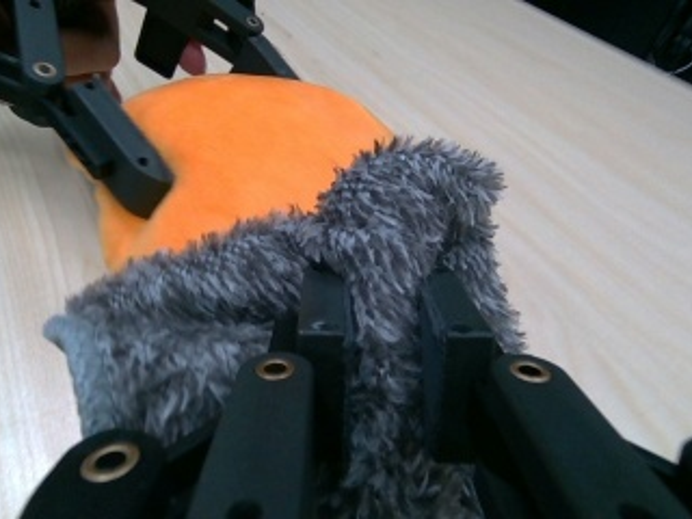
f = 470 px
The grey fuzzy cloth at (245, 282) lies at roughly nine centimetres from the camera.
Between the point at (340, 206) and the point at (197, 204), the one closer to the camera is the point at (340, 206).
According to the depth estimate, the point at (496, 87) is forty centimetres from the camera.
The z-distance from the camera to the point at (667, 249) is twenty-nine centimetres.
